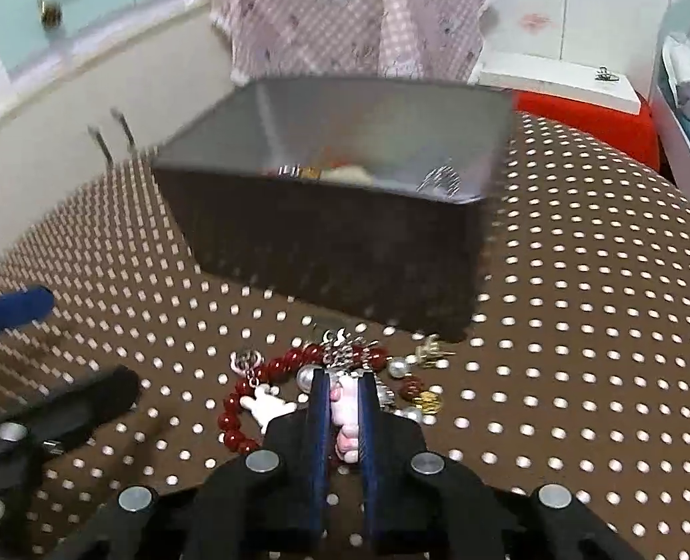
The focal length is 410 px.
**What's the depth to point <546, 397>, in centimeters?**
13.2 centimeters

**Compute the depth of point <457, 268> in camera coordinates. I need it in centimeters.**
12.7 centimeters

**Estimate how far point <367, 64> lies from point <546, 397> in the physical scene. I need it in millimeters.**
905 millimeters

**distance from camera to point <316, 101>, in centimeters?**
21.0 centimeters

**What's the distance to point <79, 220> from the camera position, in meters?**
0.263 meters

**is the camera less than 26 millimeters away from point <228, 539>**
No

